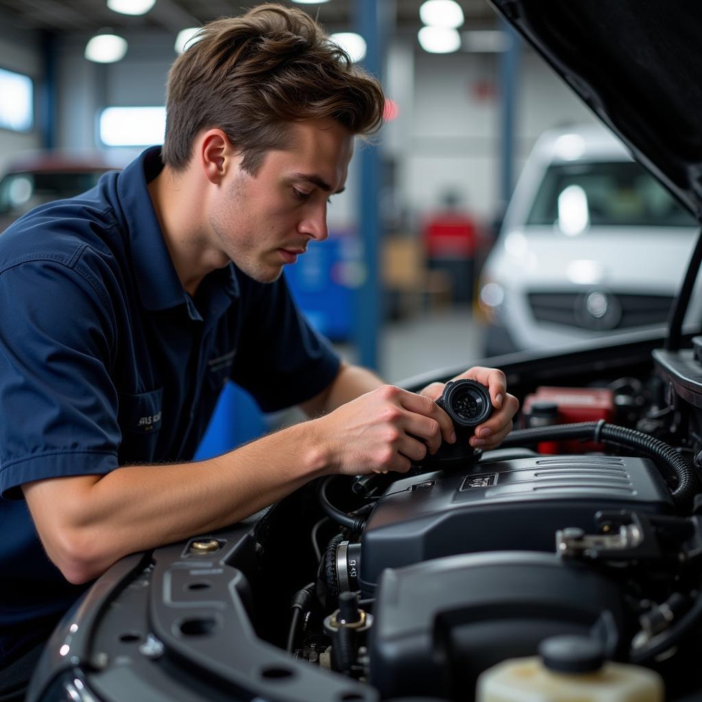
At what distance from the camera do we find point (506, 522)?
0.91 meters

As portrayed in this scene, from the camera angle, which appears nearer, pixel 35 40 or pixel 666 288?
pixel 666 288

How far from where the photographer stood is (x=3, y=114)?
38.9ft

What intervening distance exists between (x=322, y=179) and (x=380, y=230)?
3.40 metres

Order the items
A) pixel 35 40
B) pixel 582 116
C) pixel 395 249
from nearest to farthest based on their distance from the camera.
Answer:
pixel 395 249
pixel 35 40
pixel 582 116

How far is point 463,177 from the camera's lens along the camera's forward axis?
621 inches

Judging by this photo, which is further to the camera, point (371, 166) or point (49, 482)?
point (371, 166)

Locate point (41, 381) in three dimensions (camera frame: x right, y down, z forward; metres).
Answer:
(-0.39, 0.04, 1.10)

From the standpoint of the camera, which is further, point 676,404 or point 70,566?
point 676,404

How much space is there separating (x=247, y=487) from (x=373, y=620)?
324 millimetres

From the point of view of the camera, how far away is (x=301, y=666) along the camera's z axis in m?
0.71

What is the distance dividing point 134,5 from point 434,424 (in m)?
7.59

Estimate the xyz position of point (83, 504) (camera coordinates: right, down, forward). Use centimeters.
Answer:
(-32, 18, 104)

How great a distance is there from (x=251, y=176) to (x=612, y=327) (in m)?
3.15

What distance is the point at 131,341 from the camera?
4.36ft

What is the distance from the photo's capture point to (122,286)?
1332mm

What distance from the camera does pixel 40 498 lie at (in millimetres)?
1077

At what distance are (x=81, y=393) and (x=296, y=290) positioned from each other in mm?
5793

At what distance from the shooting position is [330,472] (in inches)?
44.5

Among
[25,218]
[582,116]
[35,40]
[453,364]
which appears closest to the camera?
[25,218]

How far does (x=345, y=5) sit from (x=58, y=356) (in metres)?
12.1

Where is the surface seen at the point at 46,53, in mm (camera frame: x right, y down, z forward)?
(-4564, -4451, 13180)

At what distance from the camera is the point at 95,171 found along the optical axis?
5609mm
